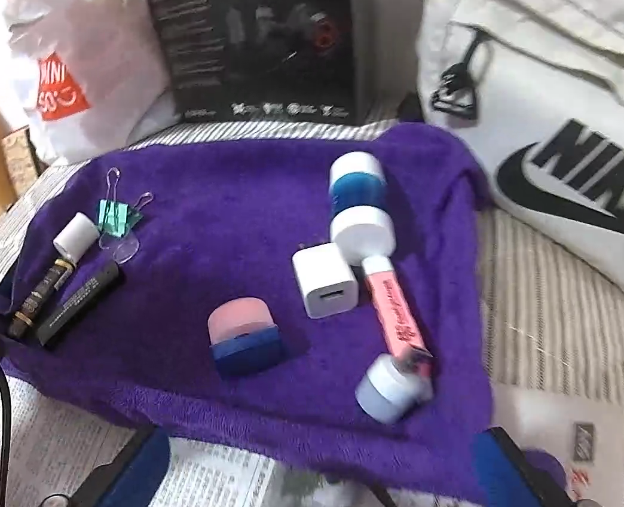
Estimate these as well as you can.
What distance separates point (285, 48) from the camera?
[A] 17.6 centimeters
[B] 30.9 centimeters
B
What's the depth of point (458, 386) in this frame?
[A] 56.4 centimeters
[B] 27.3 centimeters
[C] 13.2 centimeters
C
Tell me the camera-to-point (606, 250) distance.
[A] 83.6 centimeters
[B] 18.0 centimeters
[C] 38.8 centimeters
B
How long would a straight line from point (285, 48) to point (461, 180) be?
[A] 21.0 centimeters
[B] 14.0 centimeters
A
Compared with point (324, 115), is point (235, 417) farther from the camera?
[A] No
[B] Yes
A
